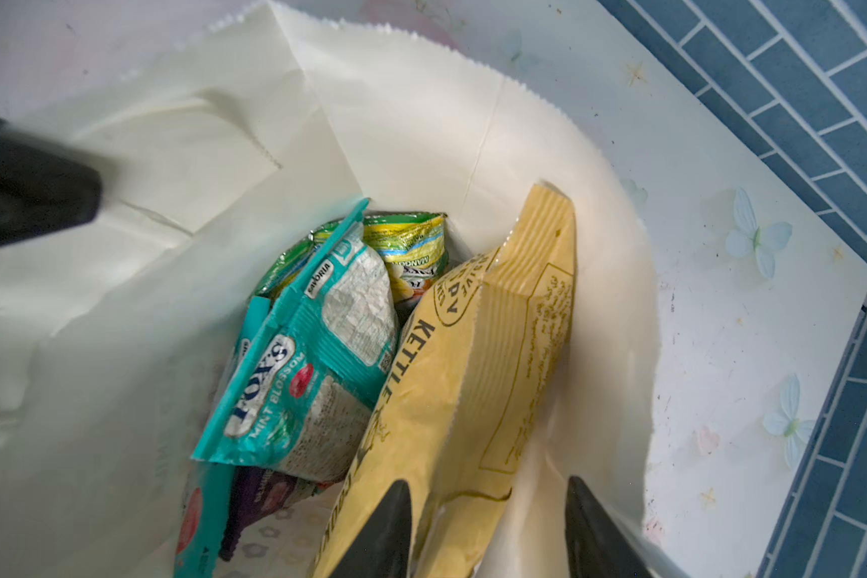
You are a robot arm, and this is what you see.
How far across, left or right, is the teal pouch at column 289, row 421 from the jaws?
9.3 cm left.
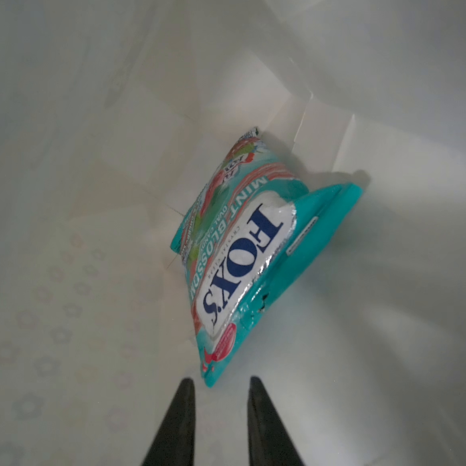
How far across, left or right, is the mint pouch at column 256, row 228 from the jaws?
2.4 cm right.
